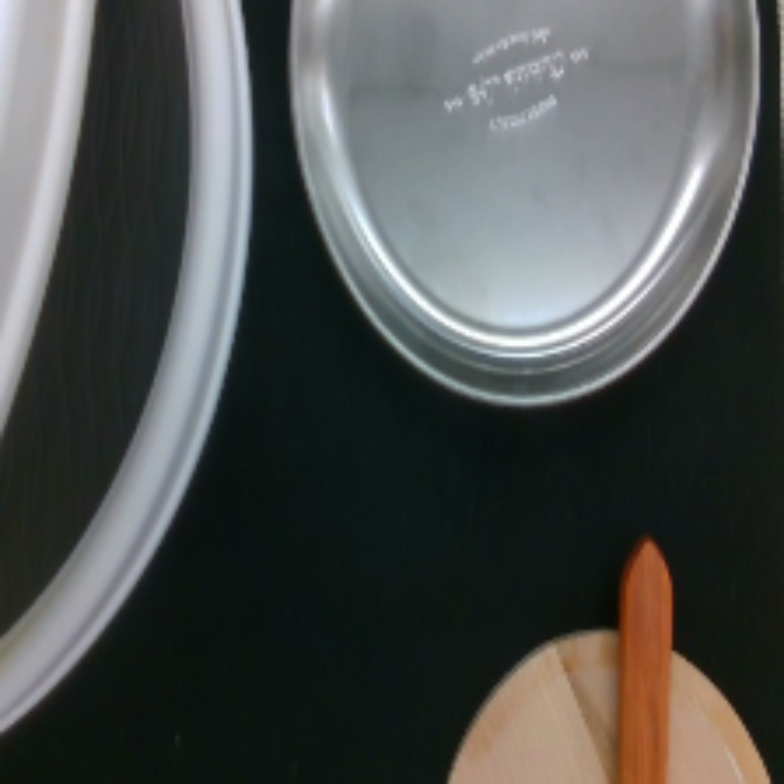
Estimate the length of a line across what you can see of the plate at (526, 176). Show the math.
True size: about 15.6 cm
Edge pixels: (313, 203), (736, 203)
Size in pixels = 736 - 313 = 423 px
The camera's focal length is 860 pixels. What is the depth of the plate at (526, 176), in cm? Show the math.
Depth = focal length * true size / size in pixels = 860 * 15.6 / 423 = 31.7 cm
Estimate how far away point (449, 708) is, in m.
0.32
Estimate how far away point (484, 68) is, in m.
0.32
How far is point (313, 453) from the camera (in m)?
0.32
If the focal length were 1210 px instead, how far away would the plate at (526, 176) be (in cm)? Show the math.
Depth = focal length * true size / size in pixels = 1210 * 15.6 / 423 = 44.6 cm
